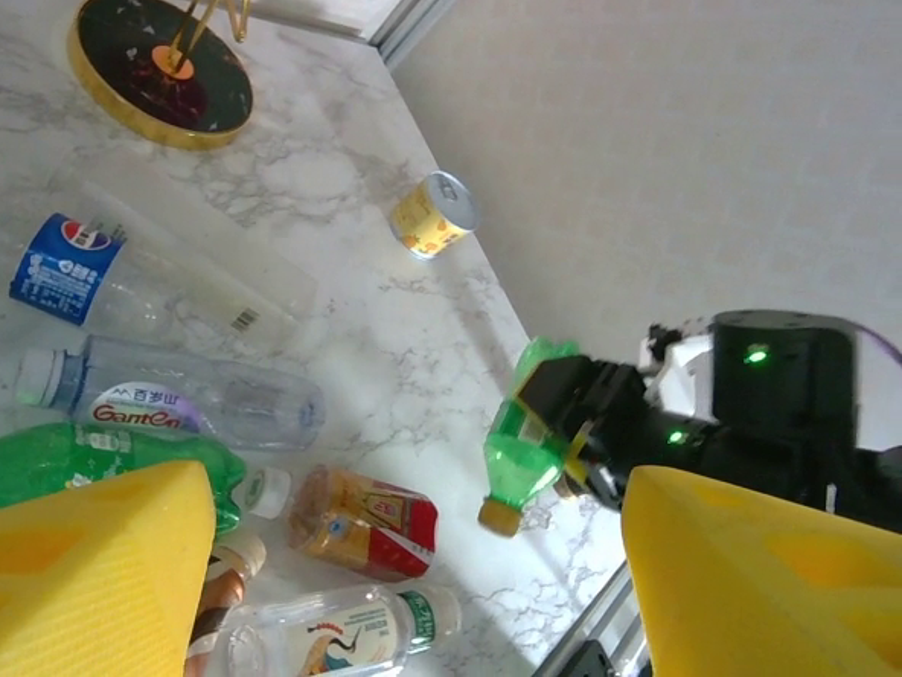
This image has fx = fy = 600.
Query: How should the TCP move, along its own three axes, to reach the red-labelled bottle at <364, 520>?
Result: Left: 35 millimetres, then down: 237 millimetres, then forward: 200 millimetres
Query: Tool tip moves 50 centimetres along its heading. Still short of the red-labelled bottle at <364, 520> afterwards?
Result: Nope
